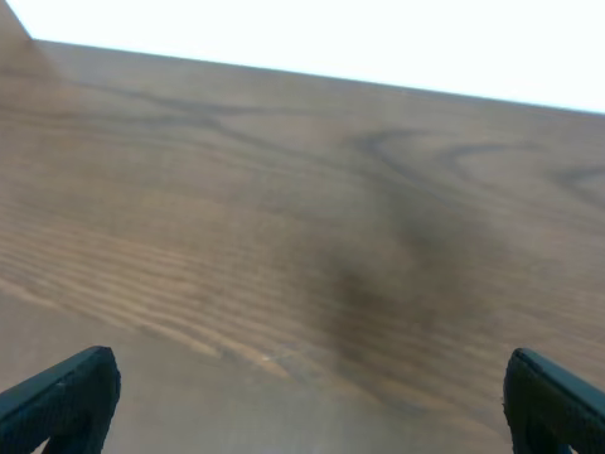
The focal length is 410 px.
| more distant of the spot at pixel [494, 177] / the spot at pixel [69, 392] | The spot at pixel [494, 177]. |
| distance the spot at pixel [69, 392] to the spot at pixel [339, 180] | 353mm. |
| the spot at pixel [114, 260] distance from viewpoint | 386mm. |
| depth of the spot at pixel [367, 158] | 428mm. |
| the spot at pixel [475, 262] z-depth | 359mm. |
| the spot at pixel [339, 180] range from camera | 415mm. |
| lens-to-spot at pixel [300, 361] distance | 326mm. |
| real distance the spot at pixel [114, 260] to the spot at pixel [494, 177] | 378mm. |
